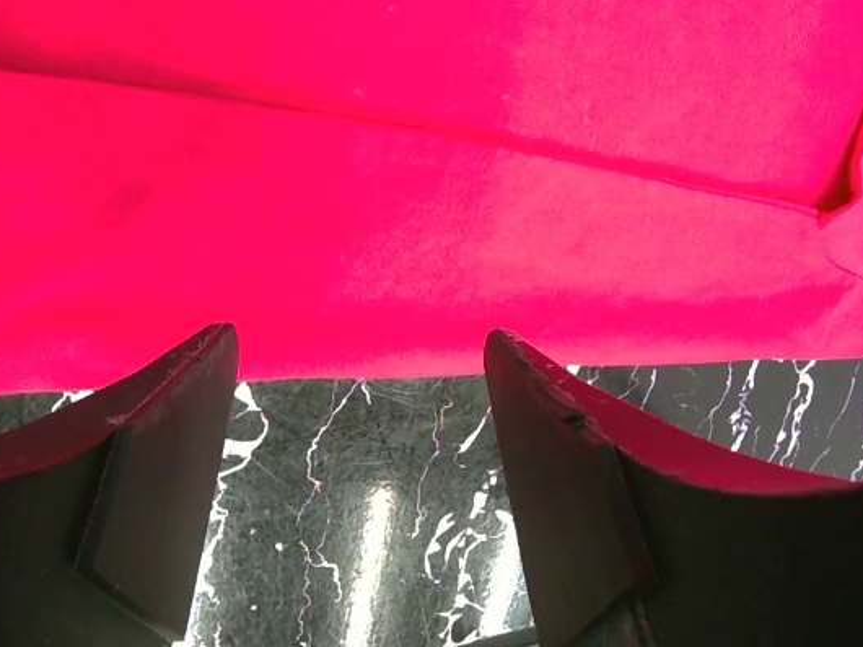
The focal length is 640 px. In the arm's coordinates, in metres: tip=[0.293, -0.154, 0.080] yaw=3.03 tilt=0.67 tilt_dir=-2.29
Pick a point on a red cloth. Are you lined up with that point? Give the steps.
Red cloth: at (368, 116)
Where the gripper would land if it went straight down: (281, 262)
Offset right in the picture ≈ 0.031 m
Offset up in the picture ≈ 0.045 m
Picture right, in the arm's axes = (cos(yaw), sin(yaw)) = (cos(3.03), sin(3.03)) = (-0.994, 0.111)
Picture up, in the arm's axes = (-sin(yaw), cos(yaw)) = (-0.111, -0.994)
Move = offset right × picture right + offset up × picture up = 0.031 × (-0.994, 0.111) + 0.045 × (-0.111, -0.994) = (-0.036, -0.041) m
Target = tip + move = (0.293, -0.154) + (-0.036, -0.041) = (0.257, -0.195) m
Length of the move = √((-0.036)² + (-0.041)²) = 0.055 m
Lined up (within 0.02 m)? 0.055 ≥ 0.02, so no
